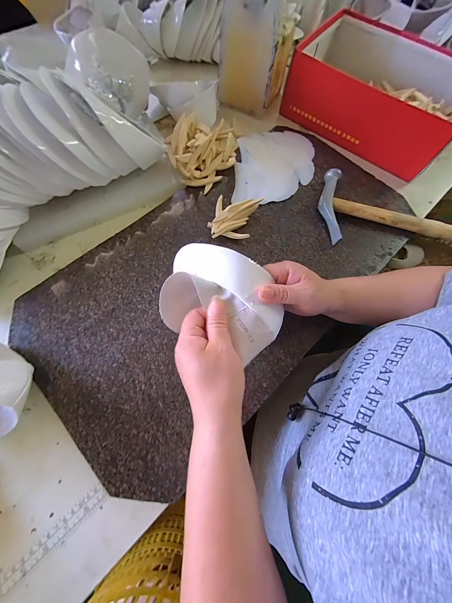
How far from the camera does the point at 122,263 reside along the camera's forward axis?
36.2 cm

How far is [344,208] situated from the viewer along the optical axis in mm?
400

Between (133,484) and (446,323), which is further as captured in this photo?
(133,484)

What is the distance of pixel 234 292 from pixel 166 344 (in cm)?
14.0

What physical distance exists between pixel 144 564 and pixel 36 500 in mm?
471

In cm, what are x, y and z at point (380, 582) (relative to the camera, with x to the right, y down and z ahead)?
(8.4, 15.3, 12.7)

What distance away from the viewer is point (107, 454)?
10.86 inches

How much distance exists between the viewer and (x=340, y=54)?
21.04 inches

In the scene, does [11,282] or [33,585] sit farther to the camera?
[11,282]

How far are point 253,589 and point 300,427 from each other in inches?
6.14

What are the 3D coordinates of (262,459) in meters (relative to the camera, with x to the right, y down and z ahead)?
(0.053, 0.233, 0.343)

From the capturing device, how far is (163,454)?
0.279 metres

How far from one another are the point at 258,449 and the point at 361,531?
22.0 centimetres

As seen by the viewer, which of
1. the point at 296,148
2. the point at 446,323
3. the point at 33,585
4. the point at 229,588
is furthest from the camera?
the point at 296,148

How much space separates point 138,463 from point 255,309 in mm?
227

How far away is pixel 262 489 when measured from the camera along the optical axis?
1.111 ft

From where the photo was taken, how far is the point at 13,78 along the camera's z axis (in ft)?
1.210

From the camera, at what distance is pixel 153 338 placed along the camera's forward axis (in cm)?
32.5

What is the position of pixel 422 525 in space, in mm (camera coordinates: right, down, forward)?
(110, 126, 131)

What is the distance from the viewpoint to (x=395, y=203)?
0.439m

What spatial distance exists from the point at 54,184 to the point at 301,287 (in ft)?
1.219

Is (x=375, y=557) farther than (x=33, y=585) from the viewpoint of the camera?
No

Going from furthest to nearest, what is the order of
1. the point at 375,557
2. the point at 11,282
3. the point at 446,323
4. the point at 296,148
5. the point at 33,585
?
1. the point at 296,148
2. the point at 11,282
3. the point at 33,585
4. the point at 446,323
5. the point at 375,557
